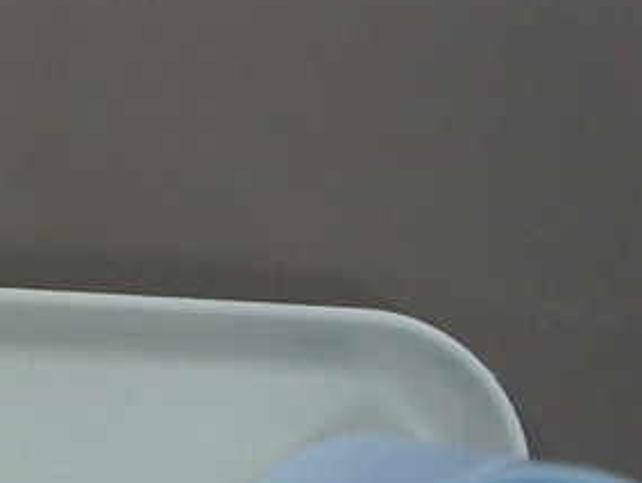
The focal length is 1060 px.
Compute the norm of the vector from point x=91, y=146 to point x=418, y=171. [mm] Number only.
72
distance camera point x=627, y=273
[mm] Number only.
244
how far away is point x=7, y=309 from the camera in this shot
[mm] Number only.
216
